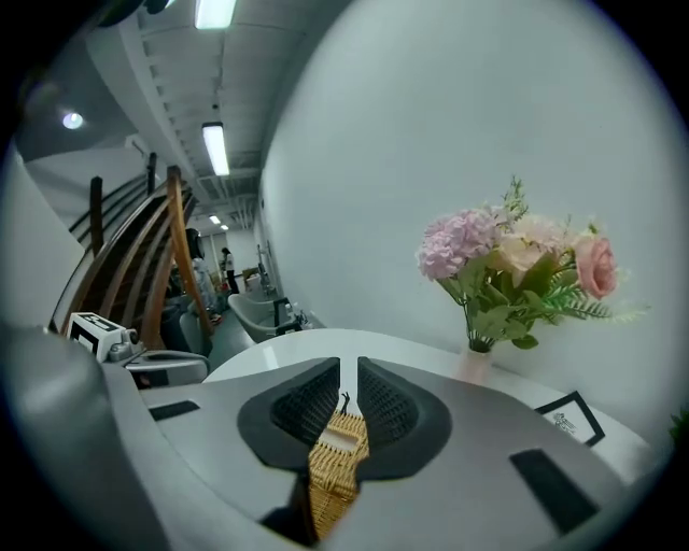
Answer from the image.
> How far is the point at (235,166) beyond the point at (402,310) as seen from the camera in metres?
1.69 m
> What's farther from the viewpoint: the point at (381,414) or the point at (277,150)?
the point at (277,150)
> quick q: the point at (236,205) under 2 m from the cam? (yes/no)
no
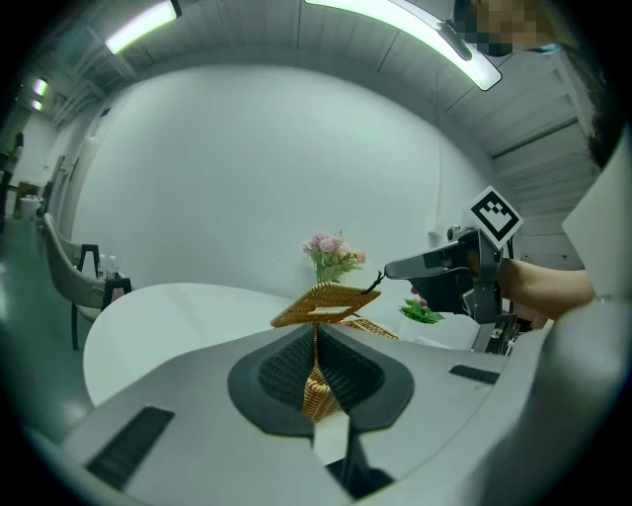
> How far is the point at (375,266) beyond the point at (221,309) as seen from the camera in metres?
0.35 m
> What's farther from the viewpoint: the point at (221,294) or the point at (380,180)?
the point at (380,180)
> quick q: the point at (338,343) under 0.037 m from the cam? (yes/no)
no
